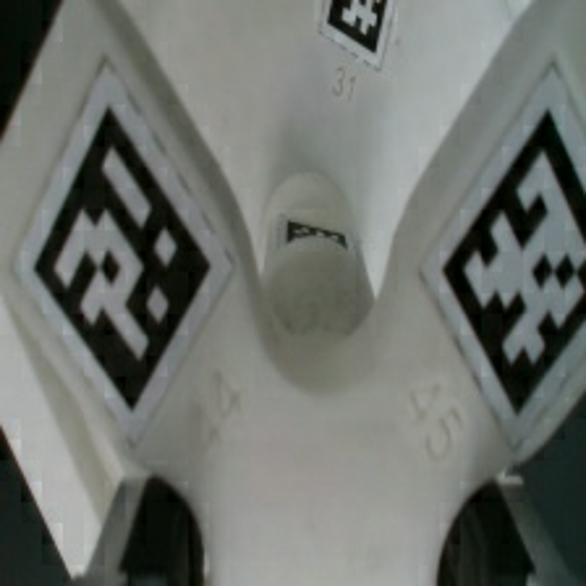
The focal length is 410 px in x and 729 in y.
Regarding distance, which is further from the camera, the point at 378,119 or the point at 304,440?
the point at 378,119

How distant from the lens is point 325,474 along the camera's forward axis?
0.069m

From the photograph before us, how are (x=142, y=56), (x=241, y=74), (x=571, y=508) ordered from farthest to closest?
(x=571, y=508) → (x=241, y=74) → (x=142, y=56)

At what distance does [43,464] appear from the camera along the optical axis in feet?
0.562

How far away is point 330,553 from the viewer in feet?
0.237

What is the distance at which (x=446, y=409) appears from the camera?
0.220 feet

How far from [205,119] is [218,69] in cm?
1.2

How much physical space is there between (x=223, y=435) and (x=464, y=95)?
0.463 ft

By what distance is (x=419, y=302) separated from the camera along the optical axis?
0.208 ft

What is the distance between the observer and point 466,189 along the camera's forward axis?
0.197 ft

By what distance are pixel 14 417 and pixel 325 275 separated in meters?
0.140

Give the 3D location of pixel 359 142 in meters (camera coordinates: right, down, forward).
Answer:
(0.026, -0.034, 0.171)

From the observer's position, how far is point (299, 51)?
163 mm

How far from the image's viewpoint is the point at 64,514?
0.176 m

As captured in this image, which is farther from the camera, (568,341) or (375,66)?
(375,66)

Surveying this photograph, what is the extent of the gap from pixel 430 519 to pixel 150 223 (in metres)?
0.053

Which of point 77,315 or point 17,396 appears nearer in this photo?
point 77,315

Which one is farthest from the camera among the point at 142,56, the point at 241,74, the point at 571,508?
the point at 571,508

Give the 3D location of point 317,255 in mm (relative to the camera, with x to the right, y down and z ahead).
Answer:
(5, -5, 108)

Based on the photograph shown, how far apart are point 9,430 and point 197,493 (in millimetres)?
141

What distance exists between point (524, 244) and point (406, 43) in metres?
0.115

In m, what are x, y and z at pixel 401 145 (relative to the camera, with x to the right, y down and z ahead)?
(0.043, -0.033, 0.171)

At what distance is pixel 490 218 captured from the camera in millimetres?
61
